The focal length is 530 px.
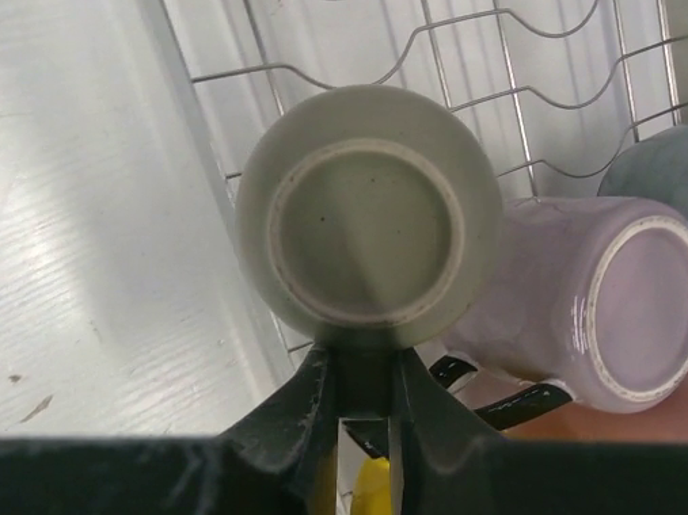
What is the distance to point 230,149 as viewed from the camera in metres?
0.26

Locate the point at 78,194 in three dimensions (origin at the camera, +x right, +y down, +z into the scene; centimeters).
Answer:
(-11.3, -2.7, 23.2)

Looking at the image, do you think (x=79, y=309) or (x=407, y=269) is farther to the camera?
(x=79, y=309)

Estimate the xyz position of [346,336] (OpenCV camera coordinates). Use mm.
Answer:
(1, 18, 117)

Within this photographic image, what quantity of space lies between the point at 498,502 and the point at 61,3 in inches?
10.18

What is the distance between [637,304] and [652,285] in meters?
0.01

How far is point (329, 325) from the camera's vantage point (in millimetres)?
115

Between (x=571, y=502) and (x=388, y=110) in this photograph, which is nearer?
(x=571, y=502)

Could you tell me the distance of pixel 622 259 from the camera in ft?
0.60

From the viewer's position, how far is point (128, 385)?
0.801 ft

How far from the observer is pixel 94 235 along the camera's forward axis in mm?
235

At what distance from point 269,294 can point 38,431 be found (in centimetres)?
17.7

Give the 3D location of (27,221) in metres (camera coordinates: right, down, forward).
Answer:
(-0.131, -0.015, 0.225)

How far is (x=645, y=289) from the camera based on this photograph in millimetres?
189

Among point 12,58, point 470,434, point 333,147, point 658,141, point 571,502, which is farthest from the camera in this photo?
point 658,141

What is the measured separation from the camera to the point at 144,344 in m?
0.25

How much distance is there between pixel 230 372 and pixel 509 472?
0.797 feet

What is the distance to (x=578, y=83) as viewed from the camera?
0.34m

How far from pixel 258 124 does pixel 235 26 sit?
4.5 centimetres

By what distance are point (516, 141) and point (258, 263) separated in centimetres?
25.4

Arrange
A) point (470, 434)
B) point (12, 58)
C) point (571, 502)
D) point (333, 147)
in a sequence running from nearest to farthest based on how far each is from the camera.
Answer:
point (571, 502)
point (470, 434)
point (333, 147)
point (12, 58)

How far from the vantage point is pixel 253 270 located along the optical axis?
11.6cm

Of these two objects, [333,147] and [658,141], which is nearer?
[333,147]
